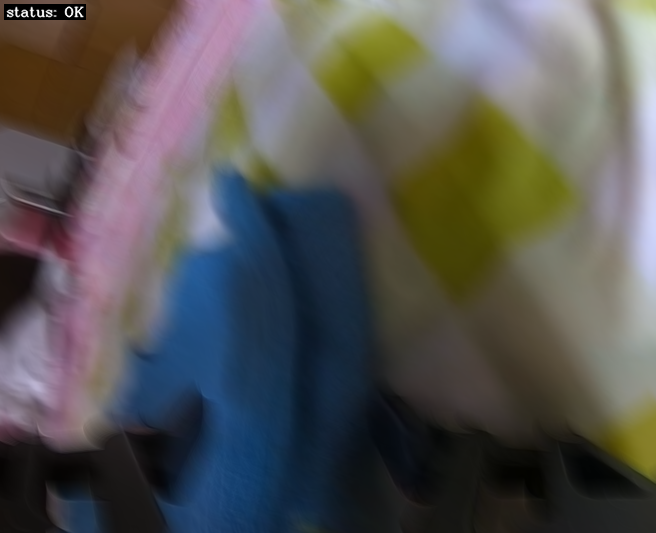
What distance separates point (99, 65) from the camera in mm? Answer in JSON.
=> {"result_mm": 1923}
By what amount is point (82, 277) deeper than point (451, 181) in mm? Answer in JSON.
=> {"result_mm": 802}
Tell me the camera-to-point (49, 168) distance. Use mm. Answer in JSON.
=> {"result_mm": 1979}
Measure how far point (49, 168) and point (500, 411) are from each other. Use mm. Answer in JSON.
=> {"result_mm": 2333}
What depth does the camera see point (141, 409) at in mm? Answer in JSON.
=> {"result_mm": 299}
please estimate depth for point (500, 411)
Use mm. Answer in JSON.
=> {"result_mm": 124}
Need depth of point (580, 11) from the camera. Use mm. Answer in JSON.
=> {"result_mm": 127}
